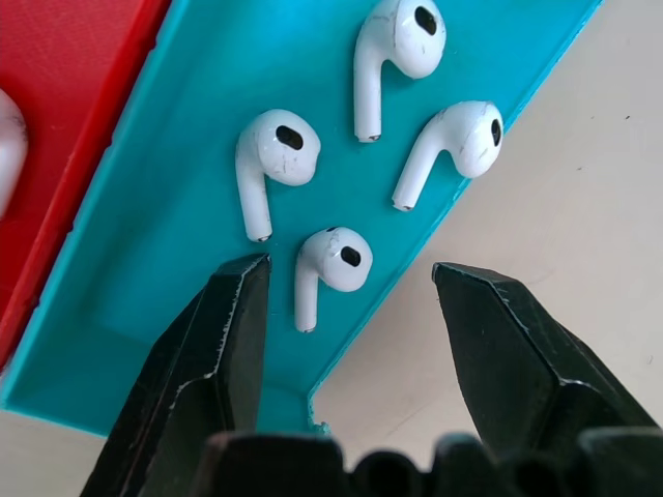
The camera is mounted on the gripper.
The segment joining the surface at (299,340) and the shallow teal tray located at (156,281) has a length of 0.041m.
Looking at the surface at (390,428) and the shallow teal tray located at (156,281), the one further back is the surface at (390,428).
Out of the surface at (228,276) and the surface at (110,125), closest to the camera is the surface at (110,125).
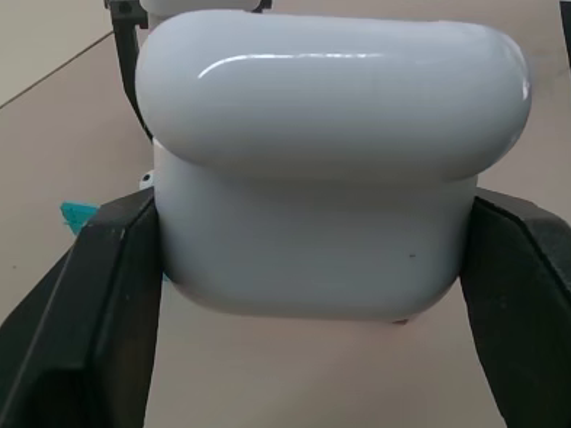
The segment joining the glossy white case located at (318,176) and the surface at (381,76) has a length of 0.016m.
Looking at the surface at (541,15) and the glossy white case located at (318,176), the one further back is the surface at (541,15).
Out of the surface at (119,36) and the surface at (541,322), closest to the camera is the surface at (541,322).
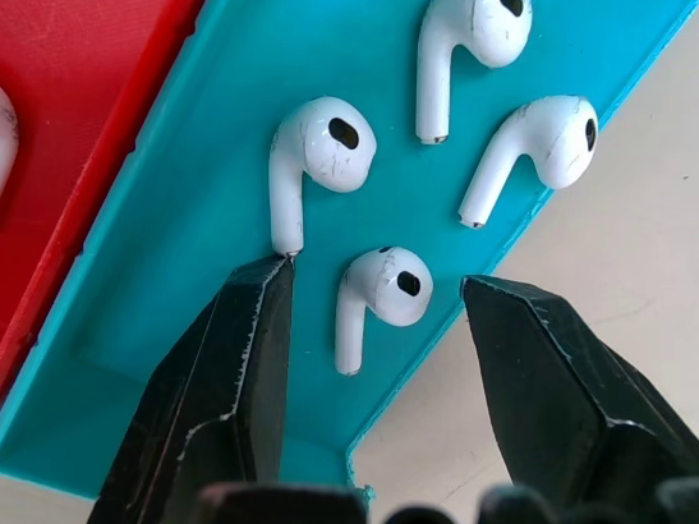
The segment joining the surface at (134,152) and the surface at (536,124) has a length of 0.067m.
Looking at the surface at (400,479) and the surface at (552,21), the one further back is the surface at (400,479).
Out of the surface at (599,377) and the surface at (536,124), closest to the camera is the surface at (599,377).
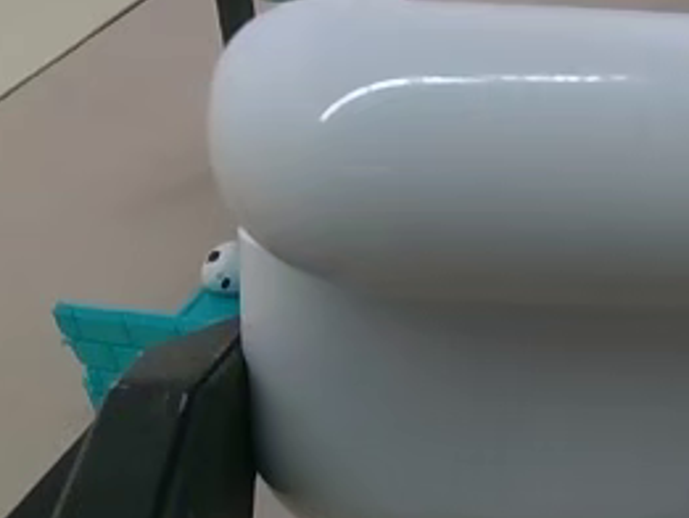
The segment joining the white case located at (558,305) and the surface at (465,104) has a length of 0.017m.
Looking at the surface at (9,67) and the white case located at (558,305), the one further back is the surface at (9,67).
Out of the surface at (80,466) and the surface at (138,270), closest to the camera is the surface at (80,466).
